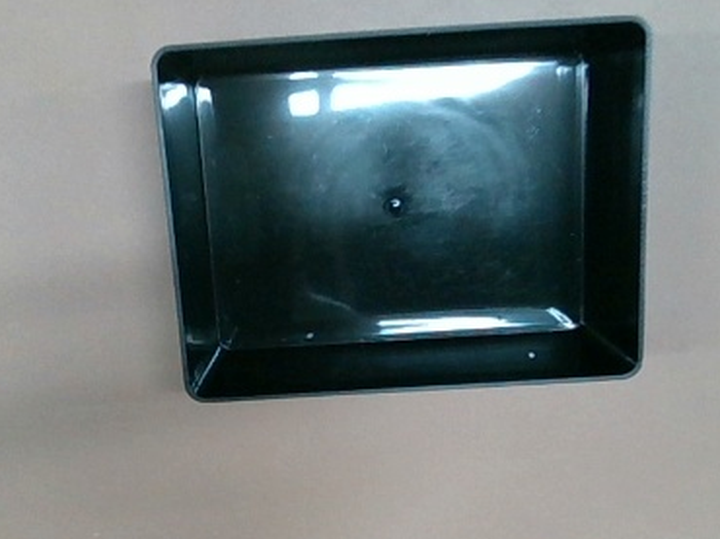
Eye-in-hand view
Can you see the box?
Yes.
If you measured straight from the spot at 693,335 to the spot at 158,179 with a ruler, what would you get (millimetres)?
454
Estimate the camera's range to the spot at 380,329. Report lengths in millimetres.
622
